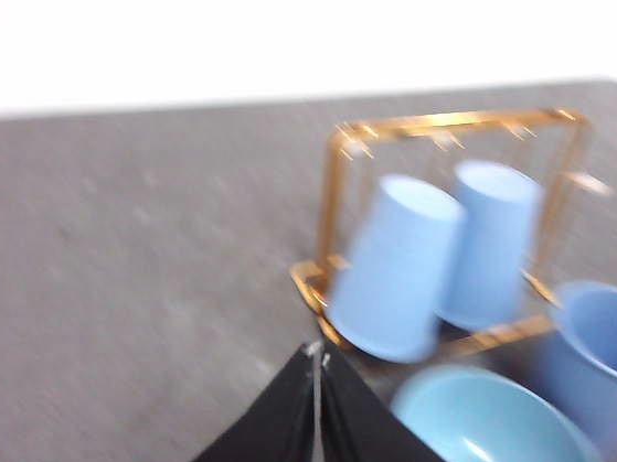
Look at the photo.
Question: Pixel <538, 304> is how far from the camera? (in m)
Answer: 0.48 metres

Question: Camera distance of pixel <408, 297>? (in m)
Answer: 0.34 metres

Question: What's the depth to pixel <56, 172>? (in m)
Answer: 0.59 metres

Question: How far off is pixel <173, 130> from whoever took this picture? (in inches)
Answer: 27 inches

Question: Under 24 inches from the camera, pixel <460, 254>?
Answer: yes

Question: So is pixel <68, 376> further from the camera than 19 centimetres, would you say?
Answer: yes

